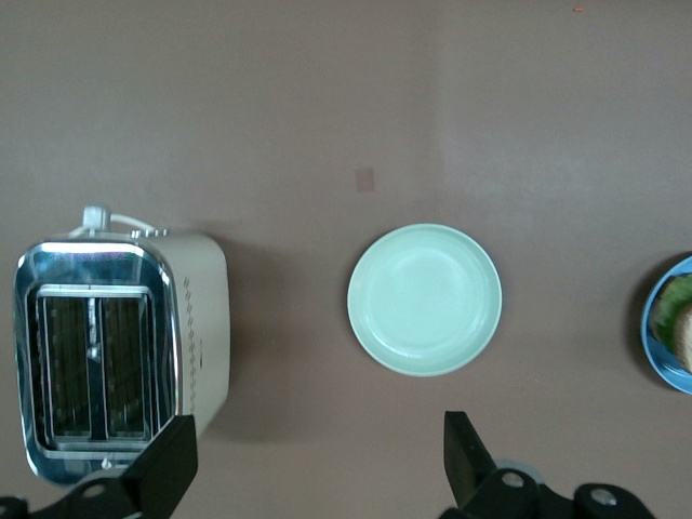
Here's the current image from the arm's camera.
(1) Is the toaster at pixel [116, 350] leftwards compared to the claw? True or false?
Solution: True.
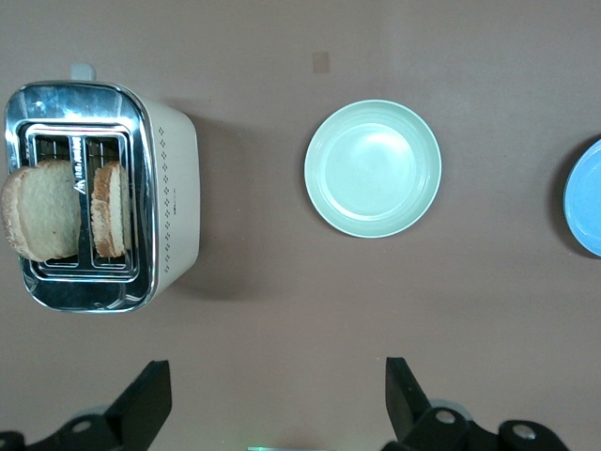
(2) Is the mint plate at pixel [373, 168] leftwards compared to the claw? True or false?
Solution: False.
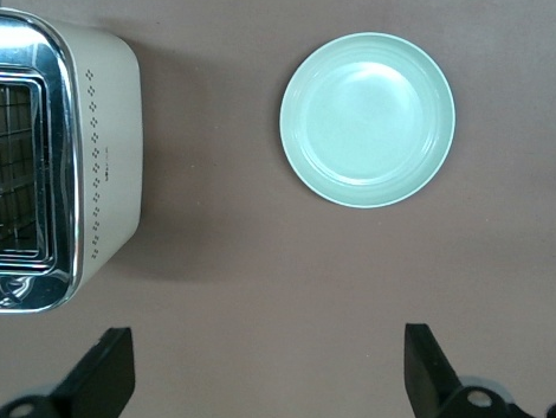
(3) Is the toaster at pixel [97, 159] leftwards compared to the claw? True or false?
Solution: True.
